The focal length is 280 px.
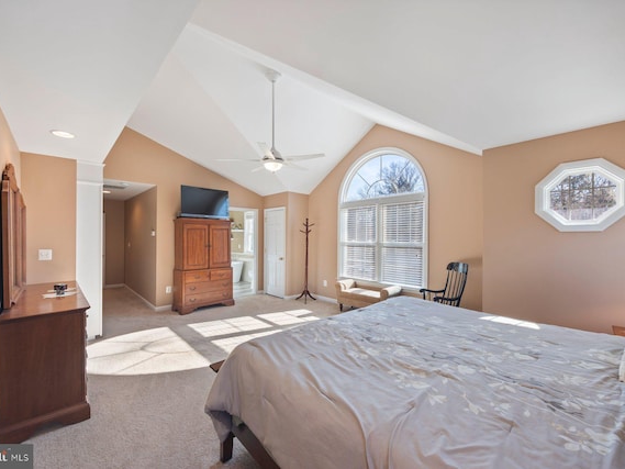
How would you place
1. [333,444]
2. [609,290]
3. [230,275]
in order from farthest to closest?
[230,275], [609,290], [333,444]

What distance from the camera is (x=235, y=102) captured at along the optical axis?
3856 millimetres

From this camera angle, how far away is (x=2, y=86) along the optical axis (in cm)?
175

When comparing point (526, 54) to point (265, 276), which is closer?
point (526, 54)

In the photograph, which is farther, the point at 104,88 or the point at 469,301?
the point at 469,301

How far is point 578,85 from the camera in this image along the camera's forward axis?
205 cm

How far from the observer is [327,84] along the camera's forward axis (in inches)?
99.2

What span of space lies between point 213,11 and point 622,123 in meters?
3.42

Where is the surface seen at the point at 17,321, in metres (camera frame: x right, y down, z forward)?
(-1.95, 0.57, 1.83)

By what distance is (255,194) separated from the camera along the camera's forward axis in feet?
21.2

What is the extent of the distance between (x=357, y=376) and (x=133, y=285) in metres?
6.70

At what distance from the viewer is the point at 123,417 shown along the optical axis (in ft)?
6.83

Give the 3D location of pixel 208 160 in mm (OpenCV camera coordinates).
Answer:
(-1960, -1379, 5269)

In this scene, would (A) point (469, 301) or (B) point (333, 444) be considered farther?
(A) point (469, 301)

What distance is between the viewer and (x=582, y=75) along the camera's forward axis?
77.1 inches

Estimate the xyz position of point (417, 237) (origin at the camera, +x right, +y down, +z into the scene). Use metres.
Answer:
(1.68, 0.05, 4.56)

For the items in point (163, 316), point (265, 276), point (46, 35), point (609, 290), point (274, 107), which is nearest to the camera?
point (46, 35)

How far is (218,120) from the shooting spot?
418 cm

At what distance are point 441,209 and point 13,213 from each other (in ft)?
15.3

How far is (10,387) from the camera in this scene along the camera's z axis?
1.83m

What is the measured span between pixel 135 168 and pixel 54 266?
7.19 ft

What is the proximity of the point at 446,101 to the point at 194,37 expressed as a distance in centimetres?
253

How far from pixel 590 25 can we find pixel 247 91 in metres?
3.26
